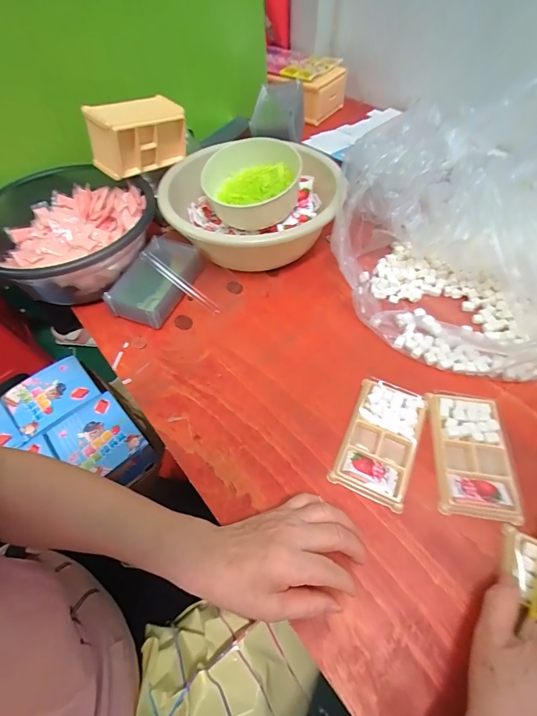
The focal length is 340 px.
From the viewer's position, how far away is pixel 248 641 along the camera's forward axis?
37.4cm

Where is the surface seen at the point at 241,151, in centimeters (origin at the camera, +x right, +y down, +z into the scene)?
(-4.8, -35.8, 58.4)

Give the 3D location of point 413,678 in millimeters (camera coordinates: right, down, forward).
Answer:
(121, 268, 281)

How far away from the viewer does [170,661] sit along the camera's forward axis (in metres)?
0.39

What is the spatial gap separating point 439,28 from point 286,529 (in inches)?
50.09

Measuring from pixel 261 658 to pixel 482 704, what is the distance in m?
0.23

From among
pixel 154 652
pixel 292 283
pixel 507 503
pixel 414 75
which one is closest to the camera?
pixel 507 503

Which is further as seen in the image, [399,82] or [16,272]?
[399,82]

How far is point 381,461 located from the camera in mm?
369

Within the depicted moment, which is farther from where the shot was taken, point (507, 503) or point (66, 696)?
point (507, 503)

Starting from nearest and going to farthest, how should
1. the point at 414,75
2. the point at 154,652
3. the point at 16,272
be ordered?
1. the point at 154,652
2. the point at 16,272
3. the point at 414,75

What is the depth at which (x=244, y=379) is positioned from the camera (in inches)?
17.61

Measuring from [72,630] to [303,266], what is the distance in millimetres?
520

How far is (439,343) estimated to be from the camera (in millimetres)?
454

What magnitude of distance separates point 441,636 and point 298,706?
209 millimetres

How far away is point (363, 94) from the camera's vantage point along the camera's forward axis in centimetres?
100.4

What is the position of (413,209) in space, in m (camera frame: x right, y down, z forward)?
(0.218, -0.223, 0.508)

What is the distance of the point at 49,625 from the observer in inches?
10.60

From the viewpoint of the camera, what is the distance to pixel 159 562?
0.28 metres

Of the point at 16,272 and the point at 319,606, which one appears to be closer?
the point at 319,606

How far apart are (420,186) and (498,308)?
20.5 cm

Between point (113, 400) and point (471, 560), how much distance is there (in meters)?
0.68

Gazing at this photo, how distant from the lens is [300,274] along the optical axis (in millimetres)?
549
